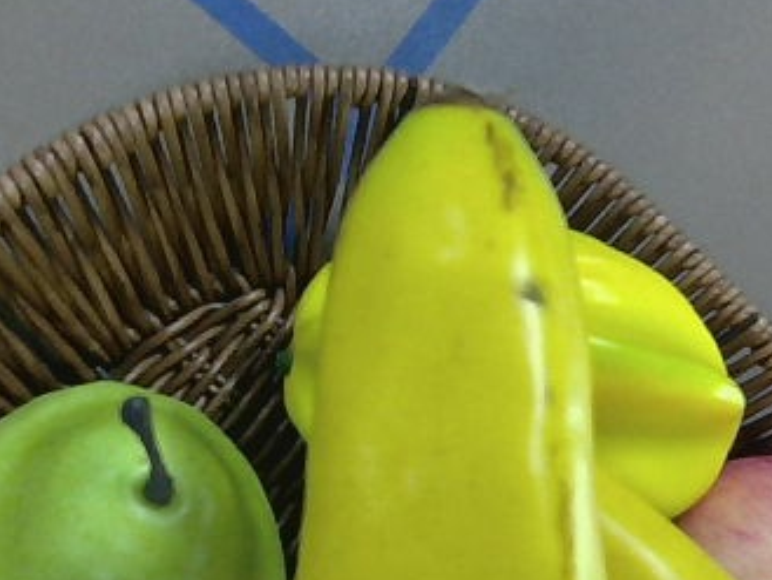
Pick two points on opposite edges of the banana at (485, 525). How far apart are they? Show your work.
Actual span ≈ 3.6 cm
Endpoints: (303, 525), (597, 525)
Span in the image = 597 - 303 = 294 px
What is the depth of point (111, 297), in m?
0.246
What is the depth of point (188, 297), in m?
0.258
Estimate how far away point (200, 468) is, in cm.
19.7
